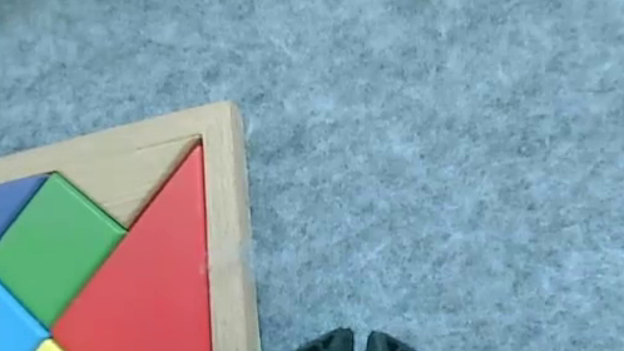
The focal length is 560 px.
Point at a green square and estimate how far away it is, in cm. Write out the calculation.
Location: (62, 237)
Edges: (15, 295), (90, 201)
Apparent size = √((90 - 15)² + (295 - 201)²) = 120 px
True size ≈ 3.5 cm
Distance = focal length × true size / apparent size = 560 × 3.5 / 120 = 16.3 cm
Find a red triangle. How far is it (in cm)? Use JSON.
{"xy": [137, 326], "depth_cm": 15.8}
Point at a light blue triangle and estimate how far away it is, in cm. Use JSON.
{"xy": [11, 335], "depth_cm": 16.4}
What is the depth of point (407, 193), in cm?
16.1
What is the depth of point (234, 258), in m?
0.158
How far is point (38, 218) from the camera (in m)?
0.172
